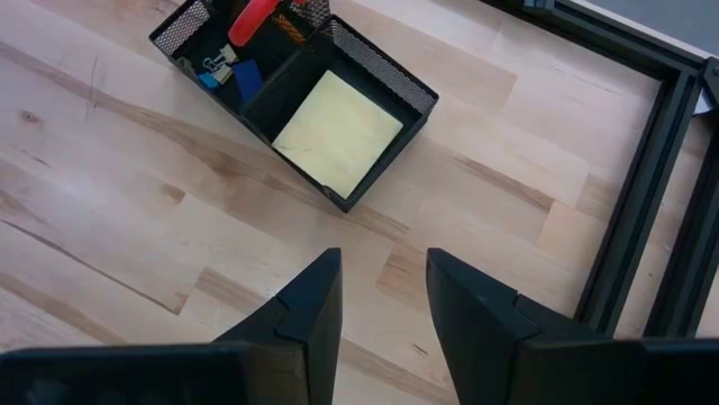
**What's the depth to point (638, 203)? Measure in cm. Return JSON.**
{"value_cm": 28.5}

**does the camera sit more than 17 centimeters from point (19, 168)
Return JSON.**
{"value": true}

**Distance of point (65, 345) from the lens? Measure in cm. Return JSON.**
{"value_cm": 28.3}

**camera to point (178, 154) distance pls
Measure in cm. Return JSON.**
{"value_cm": 30.8}

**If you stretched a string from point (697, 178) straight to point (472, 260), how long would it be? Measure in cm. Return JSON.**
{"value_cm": 20.7}

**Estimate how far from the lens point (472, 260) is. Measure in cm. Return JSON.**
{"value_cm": 29.6}

